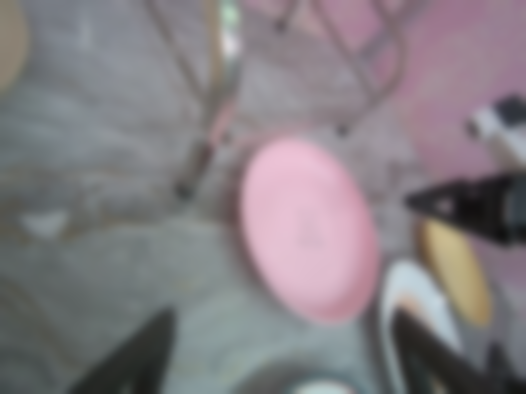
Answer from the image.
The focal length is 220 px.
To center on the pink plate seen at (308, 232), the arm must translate right.
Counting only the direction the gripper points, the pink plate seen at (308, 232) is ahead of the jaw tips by 0.163m.
